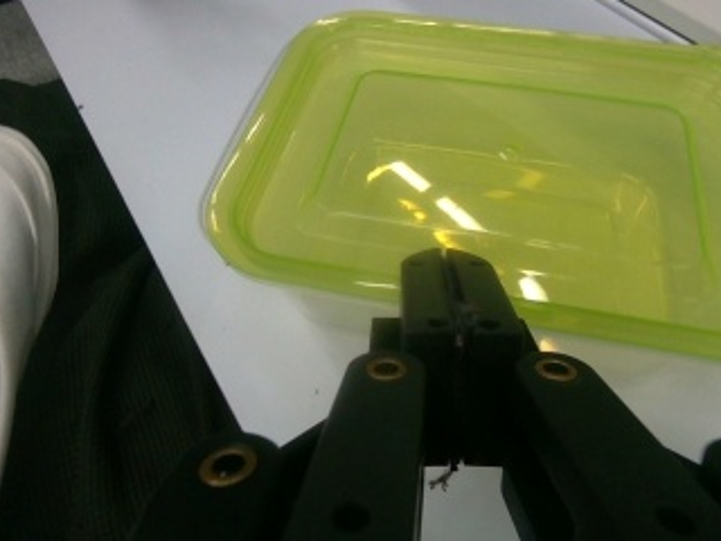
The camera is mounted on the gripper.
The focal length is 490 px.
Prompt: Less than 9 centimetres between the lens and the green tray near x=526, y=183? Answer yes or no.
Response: no

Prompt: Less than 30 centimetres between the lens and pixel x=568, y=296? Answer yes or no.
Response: yes

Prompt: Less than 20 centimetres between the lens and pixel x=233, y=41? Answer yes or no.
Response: no

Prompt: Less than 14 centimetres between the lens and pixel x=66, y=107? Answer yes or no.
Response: no

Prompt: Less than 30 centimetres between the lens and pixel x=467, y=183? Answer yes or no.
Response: yes

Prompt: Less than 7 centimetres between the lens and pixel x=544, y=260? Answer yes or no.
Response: no

